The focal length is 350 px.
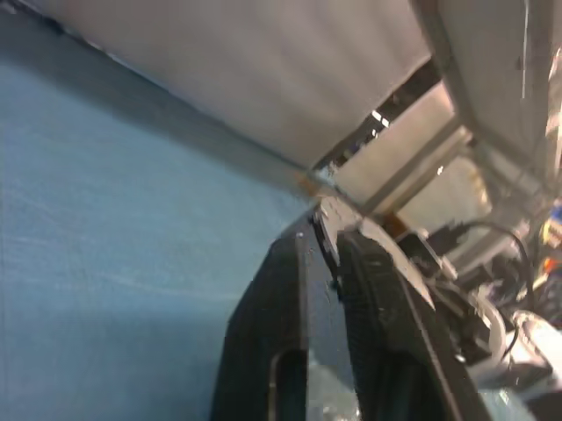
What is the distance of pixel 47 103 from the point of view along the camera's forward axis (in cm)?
29.4

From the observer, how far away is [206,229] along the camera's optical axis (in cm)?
33.4

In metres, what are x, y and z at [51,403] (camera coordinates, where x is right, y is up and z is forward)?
(-0.092, -0.075, 0.136)

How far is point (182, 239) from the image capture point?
29.0cm

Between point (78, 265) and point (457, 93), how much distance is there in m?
0.728

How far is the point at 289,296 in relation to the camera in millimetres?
68

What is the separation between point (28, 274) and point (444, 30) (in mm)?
615

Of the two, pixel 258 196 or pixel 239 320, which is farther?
pixel 258 196

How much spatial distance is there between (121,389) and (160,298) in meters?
0.068

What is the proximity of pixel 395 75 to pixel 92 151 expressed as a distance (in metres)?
0.712

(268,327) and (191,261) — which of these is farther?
(191,261)

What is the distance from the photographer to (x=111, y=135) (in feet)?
1.096

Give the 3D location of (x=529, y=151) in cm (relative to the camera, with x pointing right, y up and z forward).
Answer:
(45.6, 11.8, 63.4)

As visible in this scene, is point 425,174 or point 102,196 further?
point 425,174

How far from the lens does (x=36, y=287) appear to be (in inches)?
6.52

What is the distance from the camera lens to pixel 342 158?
971mm

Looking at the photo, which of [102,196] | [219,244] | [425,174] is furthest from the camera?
[425,174]

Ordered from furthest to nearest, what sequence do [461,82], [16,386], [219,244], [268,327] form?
[461,82], [219,244], [16,386], [268,327]

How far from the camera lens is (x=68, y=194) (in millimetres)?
229

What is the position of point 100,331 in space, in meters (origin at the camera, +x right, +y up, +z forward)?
(-0.092, -0.059, 0.174)

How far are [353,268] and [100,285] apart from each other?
169mm

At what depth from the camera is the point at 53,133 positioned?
26.7cm

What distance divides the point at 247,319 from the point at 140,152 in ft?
1.078
